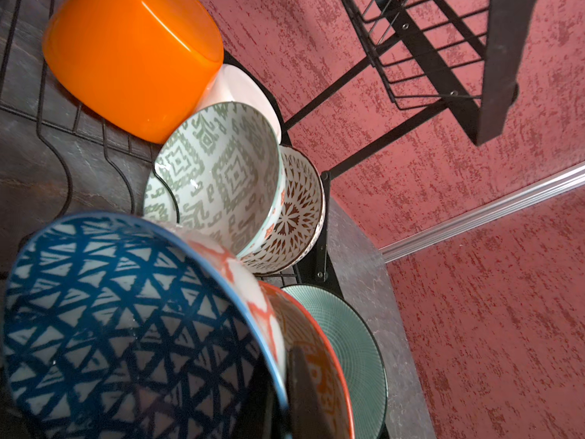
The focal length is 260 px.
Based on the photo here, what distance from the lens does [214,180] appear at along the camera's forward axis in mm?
226

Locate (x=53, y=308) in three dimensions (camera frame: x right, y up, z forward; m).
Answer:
(-0.099, -0.035, 0.102)

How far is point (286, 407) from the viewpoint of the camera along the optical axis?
65 millimetres

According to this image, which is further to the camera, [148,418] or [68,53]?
[68,53]

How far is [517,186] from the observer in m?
0.693

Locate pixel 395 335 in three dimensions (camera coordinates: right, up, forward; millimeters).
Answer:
(223, -237, 590)

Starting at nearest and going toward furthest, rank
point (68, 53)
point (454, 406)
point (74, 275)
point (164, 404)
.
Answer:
point (74, 275) → point (164, 404) → point (68, 53) → point (454, 406)

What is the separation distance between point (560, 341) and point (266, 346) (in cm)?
74.3

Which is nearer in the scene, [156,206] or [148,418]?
[148,418]

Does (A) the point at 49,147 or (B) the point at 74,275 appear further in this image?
(A) the point at 49,147

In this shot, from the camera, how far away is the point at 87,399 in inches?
4.39

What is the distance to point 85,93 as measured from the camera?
0.164 metres

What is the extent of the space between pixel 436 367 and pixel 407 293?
181 mm

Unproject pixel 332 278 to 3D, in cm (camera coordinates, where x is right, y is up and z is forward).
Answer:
(4.3, -6.0, 29.2)

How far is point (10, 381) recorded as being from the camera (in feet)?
0.317

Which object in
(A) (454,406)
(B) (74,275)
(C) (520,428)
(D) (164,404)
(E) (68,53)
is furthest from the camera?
(A) (454,406)

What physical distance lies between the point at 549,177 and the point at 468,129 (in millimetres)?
645

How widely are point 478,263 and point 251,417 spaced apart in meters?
0.804

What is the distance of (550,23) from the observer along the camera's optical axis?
434 mm

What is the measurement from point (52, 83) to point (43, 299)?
0.172m

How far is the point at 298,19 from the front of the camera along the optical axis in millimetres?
410

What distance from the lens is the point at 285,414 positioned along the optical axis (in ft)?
0.210

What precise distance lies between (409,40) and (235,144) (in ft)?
0.703
